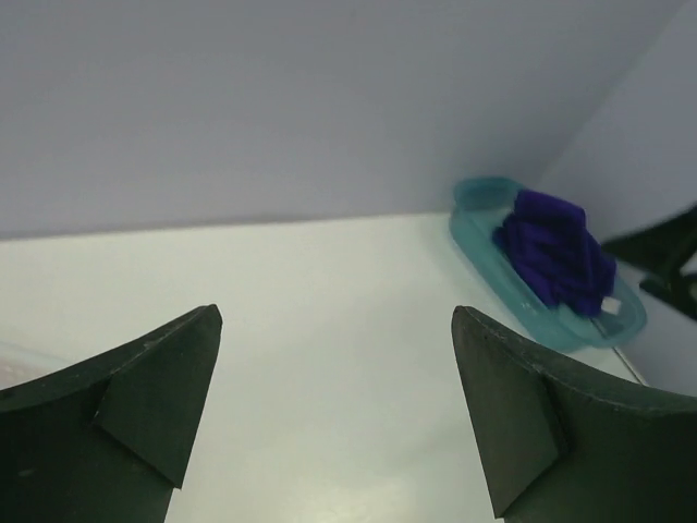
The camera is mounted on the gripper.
Q: How far does the camera sit from the point at (x=462, y=137)?
A: 698 mm
Q: How far does the camera sit from the point at (x=570, y=85)?
A: 687 mm
Q: How far does the camera sit from the point at (x=670, y=219)?
A: 359 mm
Q: How far does the camera sit from the point at (x=236, y=301)?
A: 545 mm
